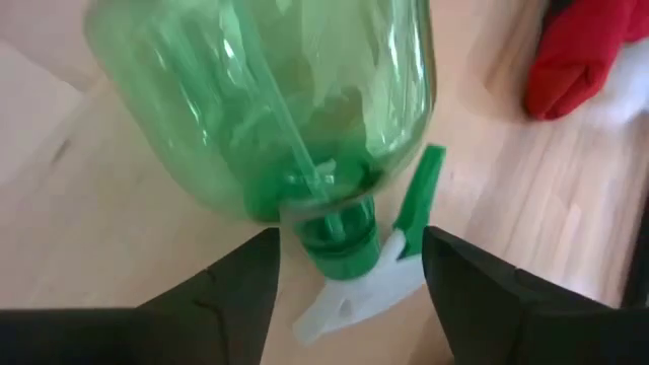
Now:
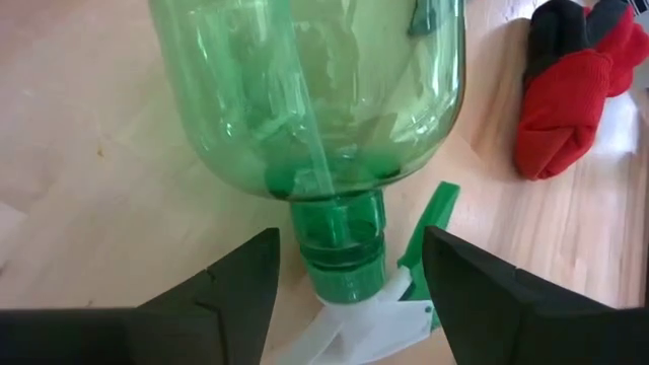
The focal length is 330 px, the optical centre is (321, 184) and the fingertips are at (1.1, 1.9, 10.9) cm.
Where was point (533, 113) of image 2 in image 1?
[548, 50]
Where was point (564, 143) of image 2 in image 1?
[574, 82]
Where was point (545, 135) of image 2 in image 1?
[556, 74]
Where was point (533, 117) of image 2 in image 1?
[548, 54]
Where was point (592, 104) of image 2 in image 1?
[608, 40]
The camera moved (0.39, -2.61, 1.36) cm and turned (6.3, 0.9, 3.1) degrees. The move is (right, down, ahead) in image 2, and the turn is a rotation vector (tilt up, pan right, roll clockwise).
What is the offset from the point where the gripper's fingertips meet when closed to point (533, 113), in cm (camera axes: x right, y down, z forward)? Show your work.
In image 1: (548, 50)
Lens distortion: small
With the camera's turn undone = (548, 50) rotated by (-6.3, -0.9, -3.1) degrees = (526, 81)
Shift in y = 81 - 113 = -32 px
Pixels from centre = 81 - 184 = -103 px
Depth = (focal length * move down - pixels from centre * move ahead) / shift = (330 * (-2.61) - (-103) * 1.36) / (-32) = (-861.3 - (-140.08)) / (-32) = -721.22 / (-32) = 22.5 cm
Right of the camera ≈ 14.7 cm
Down from the camera ≈ -4.9 cm
Offset = (right, down, depth) - fingertips = (14.7, -4.9, 22.5) - (1.1, 1.9, 10.9) = (13.6, -6.8, 11.6) cm
Would the fingertips close on that exact spot? no
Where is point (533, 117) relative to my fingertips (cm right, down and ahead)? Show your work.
In image 1: (548, 54)
Lens distortion: small
With the camera's turn undone = (548, 54) rotated by (-6.3, -0.9, -3.1) degrees = (526, 84)
Shift in y = 84 - 117 = -33 px
Pixels from centre = 84 - 184 = -100 px
Depth = (focal length * move down - pixels from centre * move ahead) / shift = (330 * (-2.61) - (-100) * 1.36) / (-33) = (-861.3 - (-136)) / (-33) = -725.3 / (-33) = 22.0 cm
Right of the camera ≈ 14.3 cm
Down from the camera ≈ -4.5 cm
Offset = (right, down, depth) - fingertips = (14.3, -4.5, 22.0) - (1.1, 1.9, 10.9) = (13.2, -6.4, 11.1) cm
Would the fingertips close on that exact spot? no
